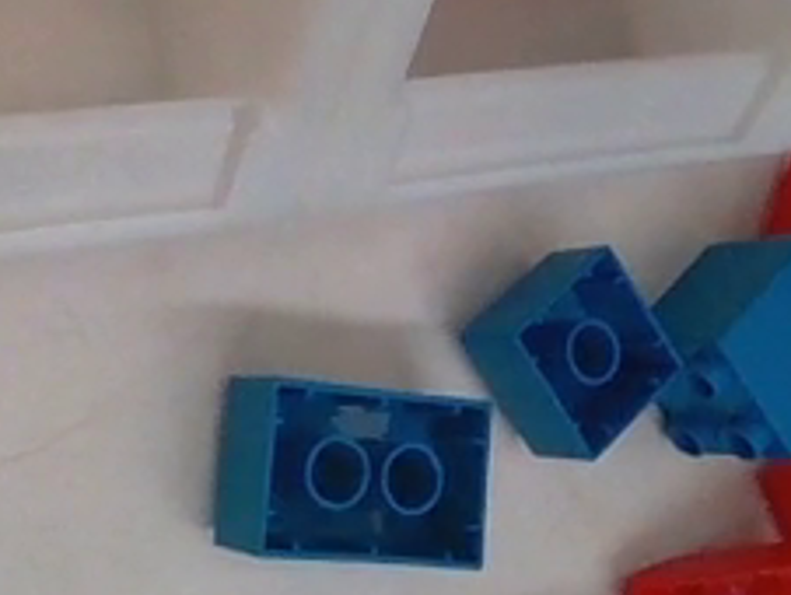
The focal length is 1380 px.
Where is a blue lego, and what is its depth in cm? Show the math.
Location: (768, 323)
Opposite edges: (766, 240), (775, 457)
Apparent span = √((775 - 766)² + (457 - 240)²) = 217 px
Real span ≈ 4.7 cm
Depth = focal length × real span / apparent span = 1380 × 4.7 / 217 = 29.9 cm
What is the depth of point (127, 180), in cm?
22.6
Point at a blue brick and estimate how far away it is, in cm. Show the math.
Location: (575, 355)
Opposite edges: (520, 282), (627, 424)
Apparent span = √((627 - 520)² + (424 - 282)²) = 178 px
Real span ≈ 3.6 cm
Depth = focal length × real span / apparent span = 1380 × 3.6 / 178 = 27.9 cm
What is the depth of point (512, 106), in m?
0.254
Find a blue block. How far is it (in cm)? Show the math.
Location: (334, 470)
Opposite edges: (218, 464), (484, 481)
Apparent span = √((484 - 218)² + (481 - 464)²) = 267 px
Real span ≈ 5.1 cm
Depth = focal length × real span / apparent span = 1380 × 5.1 / 267 = 26.4 cm
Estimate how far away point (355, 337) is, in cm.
28.2
